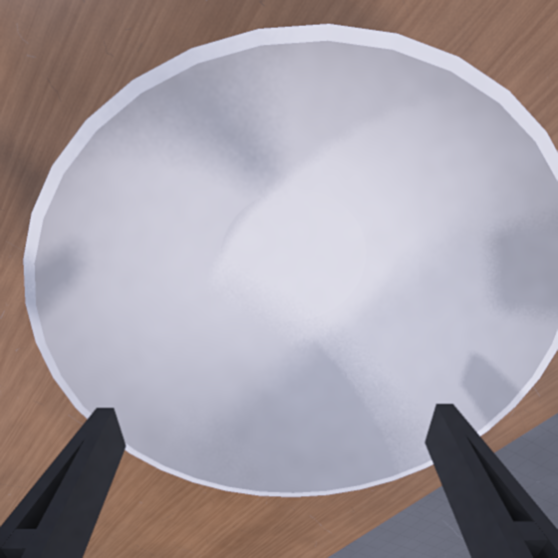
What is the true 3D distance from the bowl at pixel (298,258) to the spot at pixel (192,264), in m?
My estimate is 0.051 m.
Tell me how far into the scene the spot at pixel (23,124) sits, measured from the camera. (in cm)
It's roughly 14.7 cm from the lens.
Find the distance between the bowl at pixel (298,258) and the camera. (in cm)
It's roughly 17.4 cm from the lens.
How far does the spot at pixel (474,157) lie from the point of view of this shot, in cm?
Depth: 11.8 cm.
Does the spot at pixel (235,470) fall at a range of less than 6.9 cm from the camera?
nope
